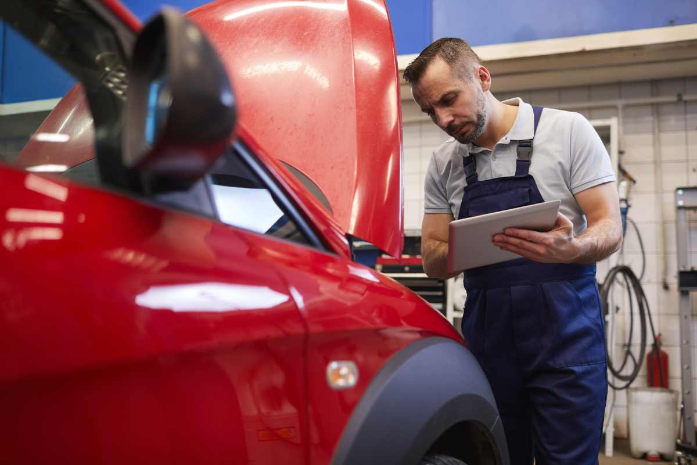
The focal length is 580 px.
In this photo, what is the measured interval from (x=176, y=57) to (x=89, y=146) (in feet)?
1.02

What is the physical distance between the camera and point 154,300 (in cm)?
57

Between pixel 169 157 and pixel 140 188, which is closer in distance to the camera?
pixel 169 157

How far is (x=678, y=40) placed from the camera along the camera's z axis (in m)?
4.03

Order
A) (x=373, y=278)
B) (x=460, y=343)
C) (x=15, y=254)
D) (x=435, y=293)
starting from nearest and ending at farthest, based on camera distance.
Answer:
1. (x=15, y=254)
2. (x=373, y=278)
3. (x=460, y=343)
4. (x=435, y=293)

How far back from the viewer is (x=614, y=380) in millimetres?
4719

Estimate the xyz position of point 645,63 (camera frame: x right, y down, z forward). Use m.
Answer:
(2.30, -1.31, 4.50)

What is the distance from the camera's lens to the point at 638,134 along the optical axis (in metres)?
4.96

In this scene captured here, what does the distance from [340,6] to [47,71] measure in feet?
2.73

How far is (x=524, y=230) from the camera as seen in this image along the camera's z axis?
54.7 inches

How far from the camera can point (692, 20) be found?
13.5ft

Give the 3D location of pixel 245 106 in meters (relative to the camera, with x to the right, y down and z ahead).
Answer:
(-0.24, -0.30, 1.37)

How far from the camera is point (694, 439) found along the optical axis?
414cm

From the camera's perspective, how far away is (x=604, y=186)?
1589mm

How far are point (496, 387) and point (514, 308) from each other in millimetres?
228

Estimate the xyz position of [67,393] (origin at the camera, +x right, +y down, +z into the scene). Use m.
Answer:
(-0.25, 0.14, 0.51)

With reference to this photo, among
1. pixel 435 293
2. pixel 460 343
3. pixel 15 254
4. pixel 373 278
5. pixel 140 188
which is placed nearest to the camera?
pixel 15 254

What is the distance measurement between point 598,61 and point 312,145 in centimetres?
390

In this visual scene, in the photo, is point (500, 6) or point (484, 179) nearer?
point (484, 179)

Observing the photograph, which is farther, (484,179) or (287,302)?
(484,179)

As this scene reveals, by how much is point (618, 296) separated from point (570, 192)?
368cm

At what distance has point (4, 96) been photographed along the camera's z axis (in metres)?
0.73

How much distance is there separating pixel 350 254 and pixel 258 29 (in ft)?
2.28
